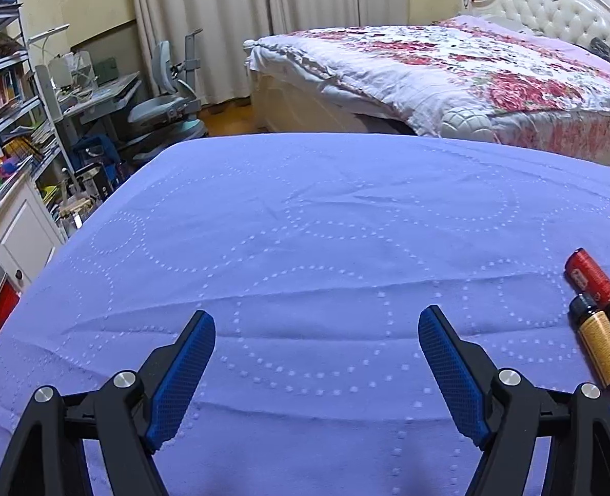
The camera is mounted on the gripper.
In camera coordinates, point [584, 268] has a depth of 16.2 centimeters.
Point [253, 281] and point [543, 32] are 253.8 centimeters apart.
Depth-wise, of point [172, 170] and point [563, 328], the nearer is point [563, 328].
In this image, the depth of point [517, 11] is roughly 143.3 centimeters.
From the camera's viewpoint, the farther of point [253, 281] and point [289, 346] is point [253, 281].
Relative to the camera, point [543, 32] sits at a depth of 132.5 centimeters.
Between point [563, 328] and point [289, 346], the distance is 18.3 centimeters.
